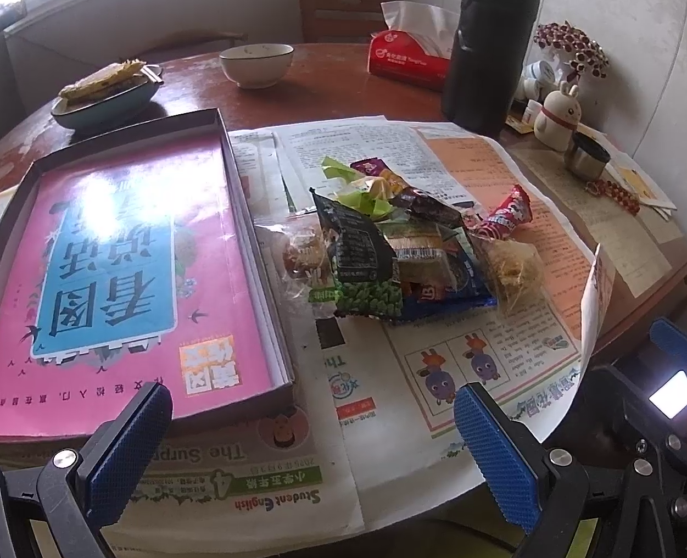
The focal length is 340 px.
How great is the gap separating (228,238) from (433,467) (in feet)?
0.639

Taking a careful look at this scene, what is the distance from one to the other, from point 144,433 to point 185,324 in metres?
0.108

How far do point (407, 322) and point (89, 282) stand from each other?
22.0 cm

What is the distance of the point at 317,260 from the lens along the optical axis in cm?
19.5

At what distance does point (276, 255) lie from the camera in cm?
20.1

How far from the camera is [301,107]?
0.400 meters

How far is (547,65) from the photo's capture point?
1.465ft

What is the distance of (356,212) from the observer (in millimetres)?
178

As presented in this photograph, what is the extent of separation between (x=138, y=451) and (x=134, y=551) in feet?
0.336

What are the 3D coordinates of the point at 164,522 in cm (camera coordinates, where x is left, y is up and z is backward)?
(8.6, -12.1, -11.8)

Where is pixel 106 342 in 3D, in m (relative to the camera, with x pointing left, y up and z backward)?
(0.141, -0.038, -0.165)

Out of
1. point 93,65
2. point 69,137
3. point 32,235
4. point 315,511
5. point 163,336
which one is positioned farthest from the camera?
point 93,65

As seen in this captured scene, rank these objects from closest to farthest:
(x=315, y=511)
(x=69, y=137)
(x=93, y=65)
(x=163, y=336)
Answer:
(x=315, y=511)
(x=163, y=336)
(x=69, y=137)
(x=93, y=65)

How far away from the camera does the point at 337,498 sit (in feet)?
0.461

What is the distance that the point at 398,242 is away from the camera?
0.624 ft

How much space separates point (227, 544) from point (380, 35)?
669mm

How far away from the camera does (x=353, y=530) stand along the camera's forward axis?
0.131 m

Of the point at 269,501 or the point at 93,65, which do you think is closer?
the point at 269,501

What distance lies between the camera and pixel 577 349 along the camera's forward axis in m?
0.210

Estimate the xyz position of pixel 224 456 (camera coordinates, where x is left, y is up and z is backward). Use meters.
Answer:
(0.059, -0.090, -0.147)

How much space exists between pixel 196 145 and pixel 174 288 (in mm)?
177

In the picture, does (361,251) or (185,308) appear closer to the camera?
(361,251)
